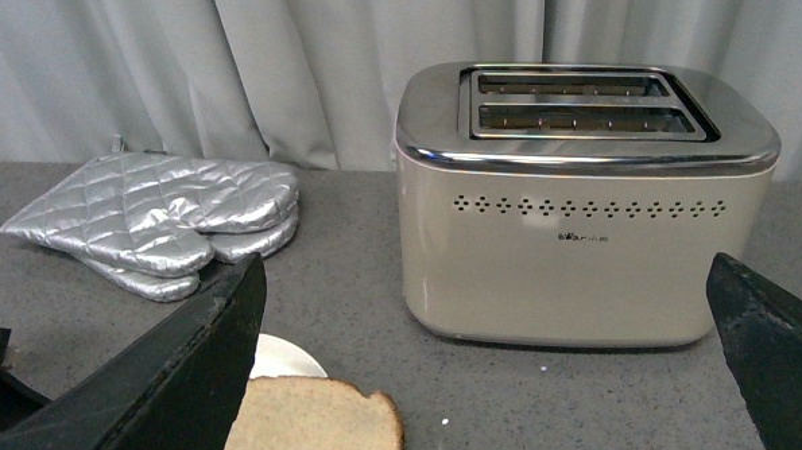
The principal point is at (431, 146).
Input: Describe the toaster's position with the gripper's fingertips as the reference point: three values x, y, z in centimeters, camera axes x right, y down, z forward.
Output: [7.9, 0.9, 23.0]
Input: hey, could you tell me where the brown-crusted tan bread slice is compared to the gripper's fingertips? i'd like x, y, z in centimeters, with the camera's axes being x right, y down, z forward.
Output: [-9.5, 15.7, 24.9]
